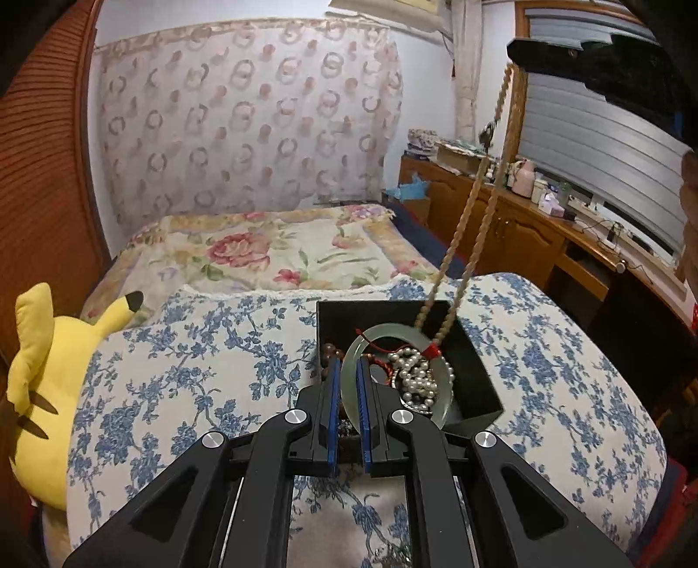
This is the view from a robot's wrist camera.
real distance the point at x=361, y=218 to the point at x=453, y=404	1.20 meters
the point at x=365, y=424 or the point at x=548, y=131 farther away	The point at x=548, y=131
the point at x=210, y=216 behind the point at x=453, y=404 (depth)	0.95 meters
